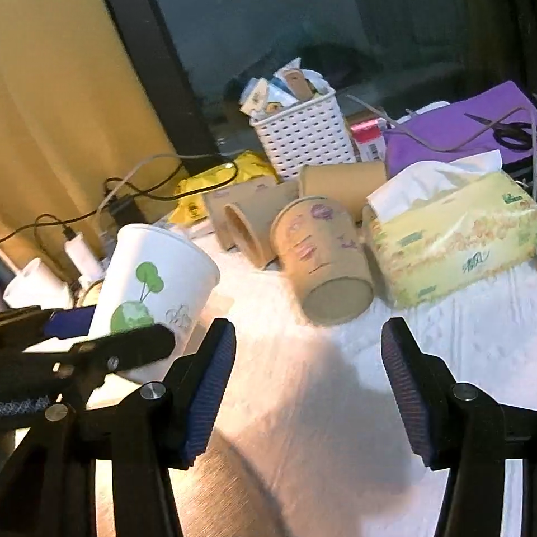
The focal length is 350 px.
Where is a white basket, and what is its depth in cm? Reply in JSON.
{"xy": [305, 135], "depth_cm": 37.6}
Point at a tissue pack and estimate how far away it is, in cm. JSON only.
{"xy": [475, 230], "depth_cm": 20.8}
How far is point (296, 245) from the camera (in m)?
0.25
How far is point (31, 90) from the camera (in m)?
0.29
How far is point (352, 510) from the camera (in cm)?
13.6
